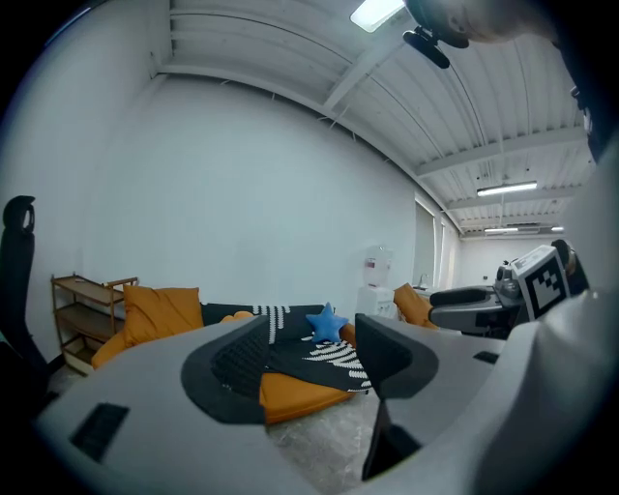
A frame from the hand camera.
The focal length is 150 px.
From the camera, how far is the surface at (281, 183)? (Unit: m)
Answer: 1.238 metres
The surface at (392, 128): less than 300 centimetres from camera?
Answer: yes
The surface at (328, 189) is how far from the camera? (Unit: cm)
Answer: 145.7 centimetres
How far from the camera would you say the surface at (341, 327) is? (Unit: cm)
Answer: 117.7 centimetres
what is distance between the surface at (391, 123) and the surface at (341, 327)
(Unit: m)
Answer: 2.457 metres
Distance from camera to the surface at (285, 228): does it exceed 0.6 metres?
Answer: yes
